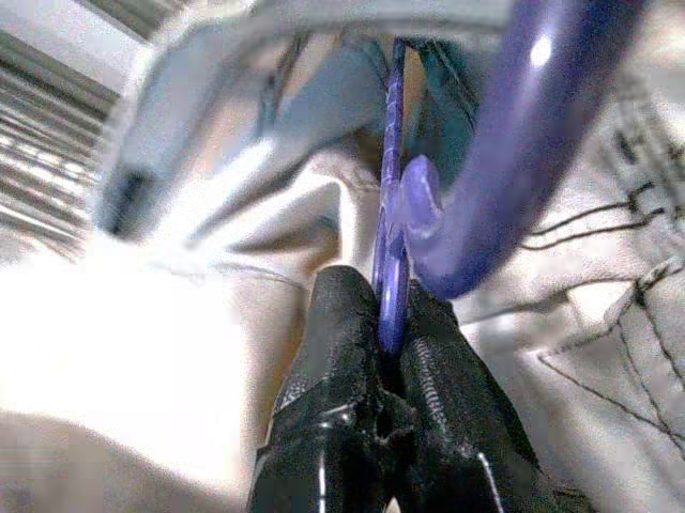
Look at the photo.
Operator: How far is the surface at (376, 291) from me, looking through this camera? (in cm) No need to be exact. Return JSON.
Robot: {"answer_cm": 8}
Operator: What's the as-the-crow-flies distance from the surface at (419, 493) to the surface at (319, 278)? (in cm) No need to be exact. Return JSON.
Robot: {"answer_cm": 4}
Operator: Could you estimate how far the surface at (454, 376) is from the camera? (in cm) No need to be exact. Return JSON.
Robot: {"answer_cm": 6}
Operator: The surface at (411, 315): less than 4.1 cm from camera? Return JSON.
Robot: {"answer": false}
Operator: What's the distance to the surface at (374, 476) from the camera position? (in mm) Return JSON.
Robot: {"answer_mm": 56}
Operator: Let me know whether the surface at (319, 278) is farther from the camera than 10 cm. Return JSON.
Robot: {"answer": false}
